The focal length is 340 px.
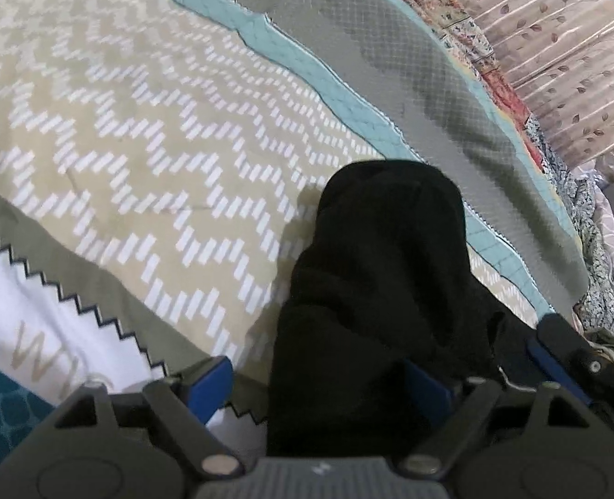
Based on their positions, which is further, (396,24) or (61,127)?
(396,24)

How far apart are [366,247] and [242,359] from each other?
0.083 m

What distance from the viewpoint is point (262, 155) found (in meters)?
0.236

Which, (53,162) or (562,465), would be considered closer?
(562,465)

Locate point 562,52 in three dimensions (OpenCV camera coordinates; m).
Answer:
(0.955, -0.799, 0.892)

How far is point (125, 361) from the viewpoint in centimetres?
12.3

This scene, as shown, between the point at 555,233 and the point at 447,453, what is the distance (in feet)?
2.570

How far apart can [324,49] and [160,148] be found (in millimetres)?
309

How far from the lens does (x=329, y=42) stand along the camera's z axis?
0.415m

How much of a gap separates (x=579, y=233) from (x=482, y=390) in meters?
1.232

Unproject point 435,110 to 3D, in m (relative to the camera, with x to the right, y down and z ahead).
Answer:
(0.214, -0.241, 0.527)

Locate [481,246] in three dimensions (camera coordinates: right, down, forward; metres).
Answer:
(0.242, -0.008, 0.440)

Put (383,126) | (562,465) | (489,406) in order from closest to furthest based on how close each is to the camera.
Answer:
1. (562,465)
2. (489,406)
3. (383,126)

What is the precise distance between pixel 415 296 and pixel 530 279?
0.493m

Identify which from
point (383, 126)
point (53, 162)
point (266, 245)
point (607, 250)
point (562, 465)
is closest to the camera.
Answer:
point (562, 465)

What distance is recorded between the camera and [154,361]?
0.132 metres

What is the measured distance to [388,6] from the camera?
0.459 meters

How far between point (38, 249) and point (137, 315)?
55mm

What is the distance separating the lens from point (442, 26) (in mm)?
745

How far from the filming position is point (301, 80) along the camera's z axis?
325mm

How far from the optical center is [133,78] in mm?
193

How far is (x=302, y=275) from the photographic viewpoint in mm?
171

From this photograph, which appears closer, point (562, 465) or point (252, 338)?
point (562, 465)
